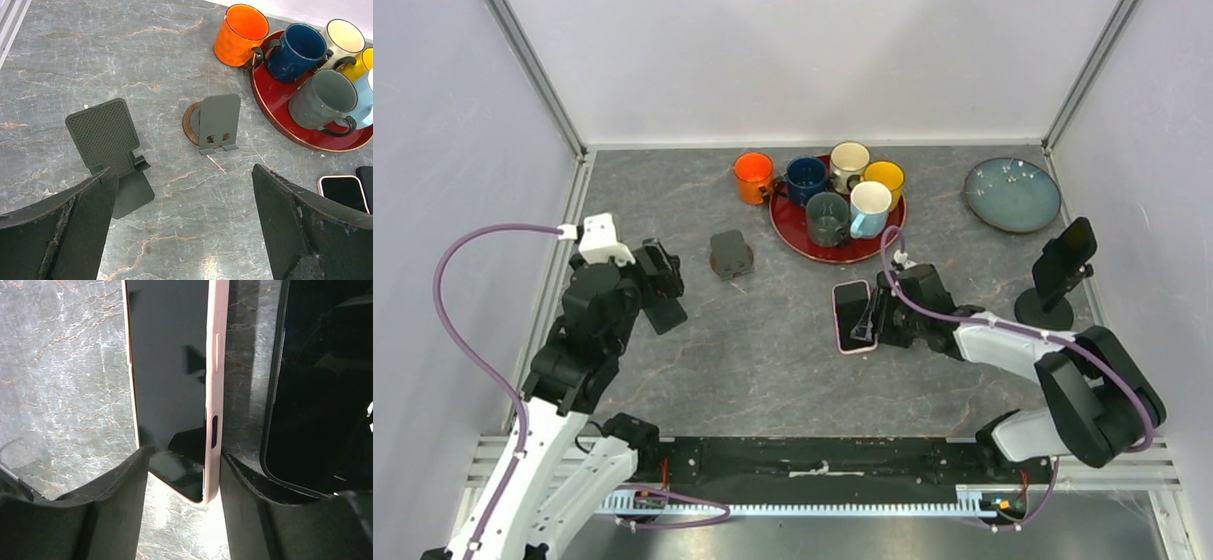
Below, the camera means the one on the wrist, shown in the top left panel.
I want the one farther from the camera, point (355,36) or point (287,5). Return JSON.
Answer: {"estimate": "point (287,5)"}
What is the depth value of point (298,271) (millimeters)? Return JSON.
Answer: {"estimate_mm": 89}
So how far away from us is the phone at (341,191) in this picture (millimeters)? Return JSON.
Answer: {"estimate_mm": 448}
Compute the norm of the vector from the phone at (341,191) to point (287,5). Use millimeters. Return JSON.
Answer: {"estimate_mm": 461}
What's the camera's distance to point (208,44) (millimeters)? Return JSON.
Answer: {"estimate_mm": 528}
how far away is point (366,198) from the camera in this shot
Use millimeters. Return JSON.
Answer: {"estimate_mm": 456}
